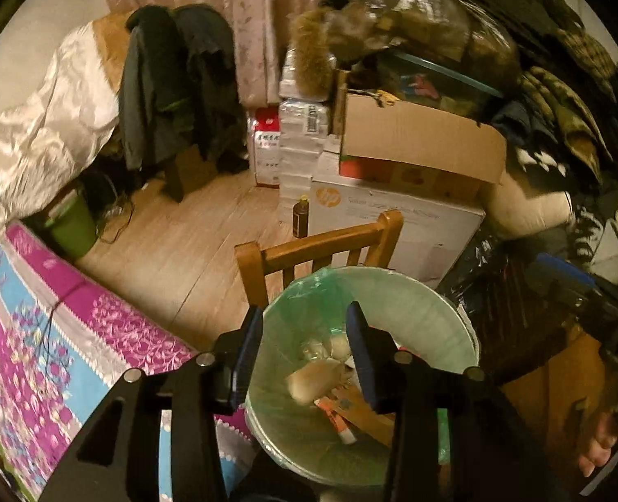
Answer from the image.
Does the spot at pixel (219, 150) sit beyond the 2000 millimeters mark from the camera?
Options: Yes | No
No
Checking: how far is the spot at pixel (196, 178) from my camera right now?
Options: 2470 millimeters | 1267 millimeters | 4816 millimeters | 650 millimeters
1267 millimeters
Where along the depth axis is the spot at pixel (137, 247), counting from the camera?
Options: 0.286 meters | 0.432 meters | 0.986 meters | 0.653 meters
0.986 meters
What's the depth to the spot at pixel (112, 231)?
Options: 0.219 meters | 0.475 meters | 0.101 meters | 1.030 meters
1.030 meters
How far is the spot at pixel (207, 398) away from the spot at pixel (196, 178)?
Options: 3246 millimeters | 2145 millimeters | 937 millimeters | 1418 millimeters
1418 millimeters
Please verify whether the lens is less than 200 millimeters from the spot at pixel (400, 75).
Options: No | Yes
No
